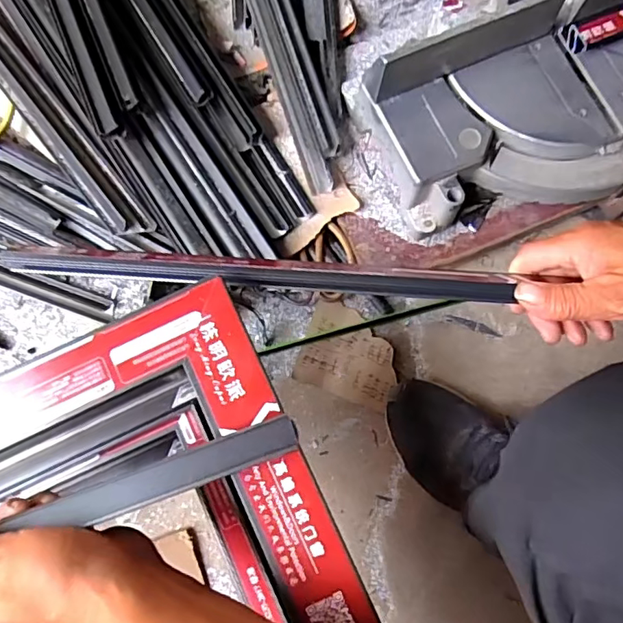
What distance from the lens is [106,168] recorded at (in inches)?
25.57

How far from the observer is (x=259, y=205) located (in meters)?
0.659

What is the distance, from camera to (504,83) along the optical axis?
2.073ft

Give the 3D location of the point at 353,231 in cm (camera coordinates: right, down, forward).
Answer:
(5.1, -9.6, 66.4)

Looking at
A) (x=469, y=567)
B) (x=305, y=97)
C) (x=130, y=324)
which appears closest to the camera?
(x=130, y=324)

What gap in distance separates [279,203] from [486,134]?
249mm

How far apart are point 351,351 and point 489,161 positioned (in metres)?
0.270

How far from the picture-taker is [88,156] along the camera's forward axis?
25.76 inches

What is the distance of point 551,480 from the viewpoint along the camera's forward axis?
0.198m

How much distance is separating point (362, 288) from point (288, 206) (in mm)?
274

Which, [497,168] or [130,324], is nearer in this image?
[130,324]

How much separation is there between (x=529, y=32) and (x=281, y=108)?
0.983 feet

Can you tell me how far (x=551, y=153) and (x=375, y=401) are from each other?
0.353 meters

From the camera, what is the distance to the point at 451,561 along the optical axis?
0.606 meters

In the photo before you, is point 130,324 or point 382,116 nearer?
point 130,324

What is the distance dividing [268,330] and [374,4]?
1.545ft

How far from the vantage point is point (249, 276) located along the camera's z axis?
417 millimetres

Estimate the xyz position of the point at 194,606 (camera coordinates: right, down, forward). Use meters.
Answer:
(-0.068, 0.172, 0.306)

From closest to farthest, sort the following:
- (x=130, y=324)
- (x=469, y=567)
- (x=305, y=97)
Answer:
1. (x=130, y=324)
2. (x=469, y=567)
3. (x=305, y=97)

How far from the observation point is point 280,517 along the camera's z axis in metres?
0.352

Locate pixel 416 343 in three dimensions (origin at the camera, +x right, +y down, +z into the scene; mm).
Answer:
(129, 39, 662)

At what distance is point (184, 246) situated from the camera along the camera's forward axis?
62.1cm

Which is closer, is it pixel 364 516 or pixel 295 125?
pixel 364 516
